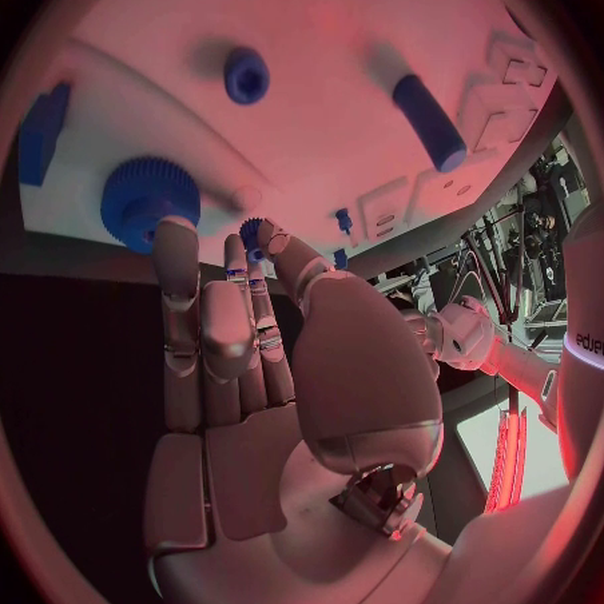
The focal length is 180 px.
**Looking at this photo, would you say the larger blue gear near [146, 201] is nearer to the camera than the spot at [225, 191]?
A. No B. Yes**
B

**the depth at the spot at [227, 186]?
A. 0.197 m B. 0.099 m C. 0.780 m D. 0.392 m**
B

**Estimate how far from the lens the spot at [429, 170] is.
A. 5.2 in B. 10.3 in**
A

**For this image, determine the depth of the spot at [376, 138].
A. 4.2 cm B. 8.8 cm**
B

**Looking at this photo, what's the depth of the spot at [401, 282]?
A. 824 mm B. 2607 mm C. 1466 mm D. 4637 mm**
C

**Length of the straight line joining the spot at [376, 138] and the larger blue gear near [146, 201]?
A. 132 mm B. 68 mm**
A

